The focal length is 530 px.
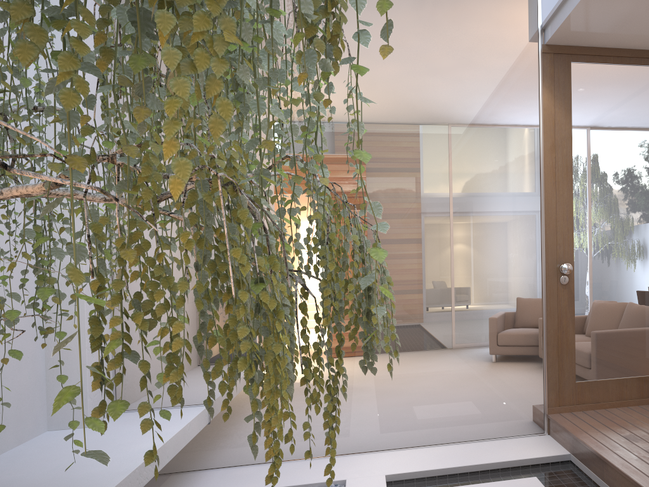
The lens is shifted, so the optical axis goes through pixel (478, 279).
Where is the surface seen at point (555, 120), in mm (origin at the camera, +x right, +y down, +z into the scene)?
(520, -1063, 3556)

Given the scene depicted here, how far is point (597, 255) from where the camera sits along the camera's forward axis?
3644 millimetres

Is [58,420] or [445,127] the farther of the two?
[445,127]

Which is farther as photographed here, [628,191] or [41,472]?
[628,191]

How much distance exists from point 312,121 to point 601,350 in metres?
2.96

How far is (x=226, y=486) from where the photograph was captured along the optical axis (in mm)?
2901

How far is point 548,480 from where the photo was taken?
9.62 feet

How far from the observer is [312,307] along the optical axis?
326 centimetres

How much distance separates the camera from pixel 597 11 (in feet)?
10.2

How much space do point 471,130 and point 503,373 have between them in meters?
1.60

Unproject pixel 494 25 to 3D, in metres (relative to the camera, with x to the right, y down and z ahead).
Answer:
(0.10, -1.65, 3.47)

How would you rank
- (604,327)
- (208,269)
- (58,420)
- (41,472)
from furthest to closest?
1. (604,327)
2. (58,420)
3. (41,472)
4. (208,269)

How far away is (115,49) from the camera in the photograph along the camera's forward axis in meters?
0.80

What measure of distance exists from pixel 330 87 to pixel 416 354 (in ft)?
8.59

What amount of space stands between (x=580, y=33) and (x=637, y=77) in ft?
1.88

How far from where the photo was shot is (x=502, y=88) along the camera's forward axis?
3.48 metres

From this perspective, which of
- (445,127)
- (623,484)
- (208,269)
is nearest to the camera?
(208,269)

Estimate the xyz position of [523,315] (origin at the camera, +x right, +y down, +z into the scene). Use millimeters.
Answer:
(332, 238, 3537)

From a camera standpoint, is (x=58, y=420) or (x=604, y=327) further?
(x=604, y=327)

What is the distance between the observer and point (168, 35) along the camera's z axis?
0.52 metres

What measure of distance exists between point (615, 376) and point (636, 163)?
148 cm

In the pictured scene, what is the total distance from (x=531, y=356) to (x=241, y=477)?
187cm

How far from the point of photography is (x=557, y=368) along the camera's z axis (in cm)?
358
